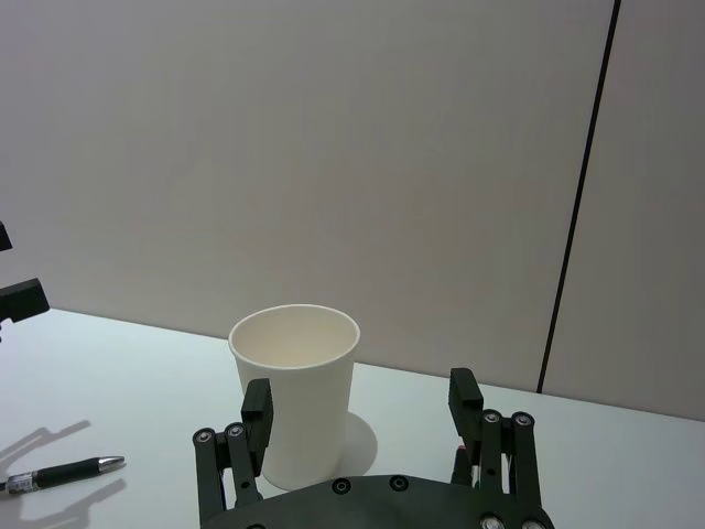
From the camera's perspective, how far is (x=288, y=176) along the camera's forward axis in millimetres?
419

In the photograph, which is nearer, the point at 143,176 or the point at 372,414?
the point at 372,414

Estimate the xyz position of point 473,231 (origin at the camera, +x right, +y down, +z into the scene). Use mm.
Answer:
(109, -29, 383)

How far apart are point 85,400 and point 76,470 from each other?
0.101m

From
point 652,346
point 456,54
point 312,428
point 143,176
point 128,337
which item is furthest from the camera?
point 128,337

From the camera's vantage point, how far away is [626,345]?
0.374 m

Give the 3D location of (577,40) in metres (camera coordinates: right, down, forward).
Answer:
(0.166, -0.163, 0.312)

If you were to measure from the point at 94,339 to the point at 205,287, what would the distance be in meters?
0.145

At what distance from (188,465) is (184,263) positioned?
9.17 inches

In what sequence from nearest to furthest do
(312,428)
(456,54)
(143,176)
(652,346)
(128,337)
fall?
(312,428), (456,54), (652,346), (143,176), (128,337)

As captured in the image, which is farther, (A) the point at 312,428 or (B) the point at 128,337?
(B) the point at 128,337

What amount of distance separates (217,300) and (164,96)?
0.221m

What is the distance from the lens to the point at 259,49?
38.5 cm

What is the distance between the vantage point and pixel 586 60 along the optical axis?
12.39 inches

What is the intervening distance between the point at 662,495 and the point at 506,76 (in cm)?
33.0

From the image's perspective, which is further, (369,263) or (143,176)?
(143,176)

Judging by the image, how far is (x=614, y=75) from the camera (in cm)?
31.2

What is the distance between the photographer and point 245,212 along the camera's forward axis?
1.465 ft

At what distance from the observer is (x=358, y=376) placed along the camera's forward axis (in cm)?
43.9

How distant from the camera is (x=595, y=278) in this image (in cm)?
36.4

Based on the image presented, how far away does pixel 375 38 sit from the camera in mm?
354

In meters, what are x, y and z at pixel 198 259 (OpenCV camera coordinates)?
(-0.169, -0.006, 0.485)

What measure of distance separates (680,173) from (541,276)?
0.409 feet
